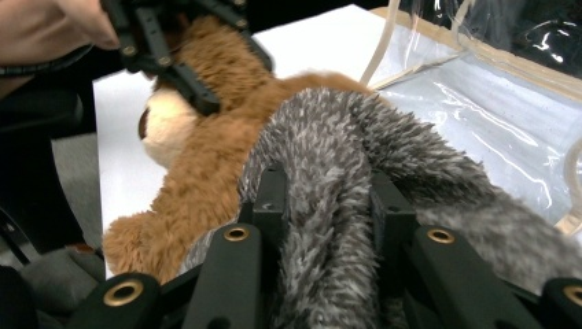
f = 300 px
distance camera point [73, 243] Looks like 0.495 m.
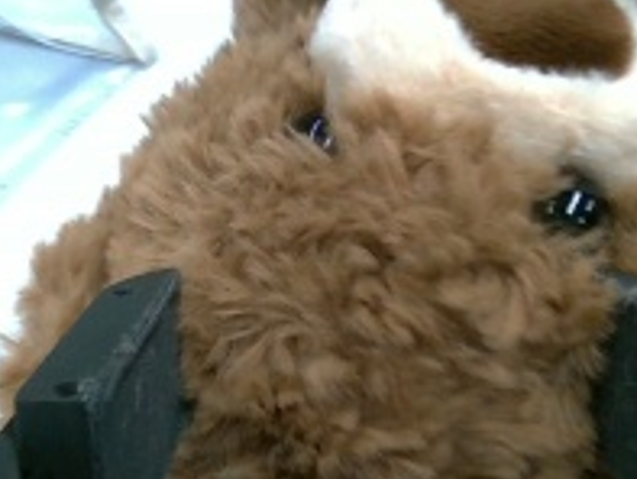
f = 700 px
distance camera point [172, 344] Looks like 0.085 m.
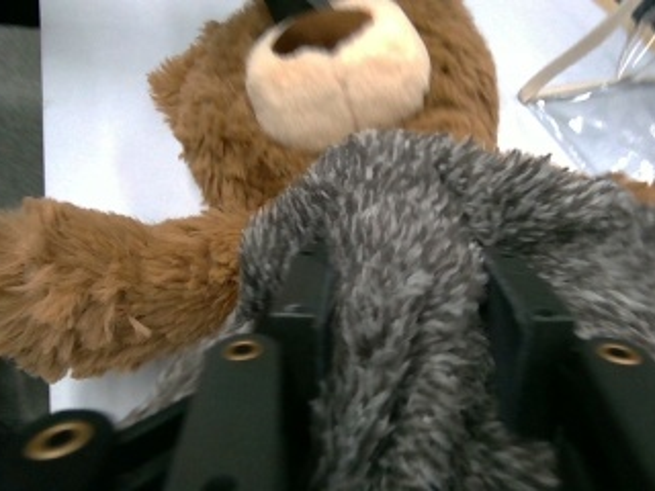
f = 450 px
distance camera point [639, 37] Looks like 0.424 m.
